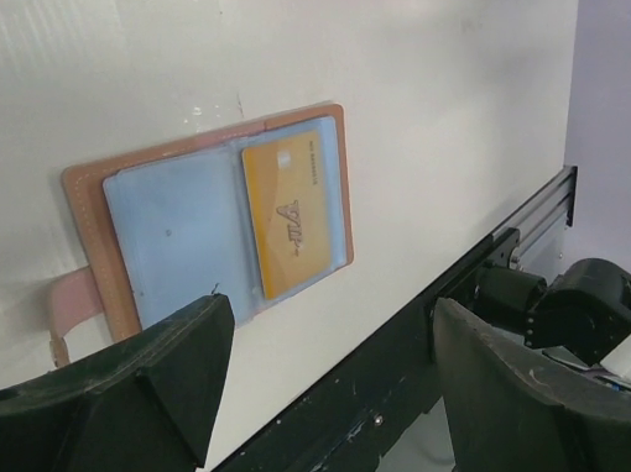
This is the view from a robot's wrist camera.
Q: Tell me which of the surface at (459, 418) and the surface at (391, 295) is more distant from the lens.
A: It's the surface at (391, 295).
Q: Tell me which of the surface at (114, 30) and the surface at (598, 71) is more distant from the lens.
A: It's the surface at (598, 71).
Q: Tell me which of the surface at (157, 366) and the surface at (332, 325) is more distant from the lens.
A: It's the surface at (332, 325).
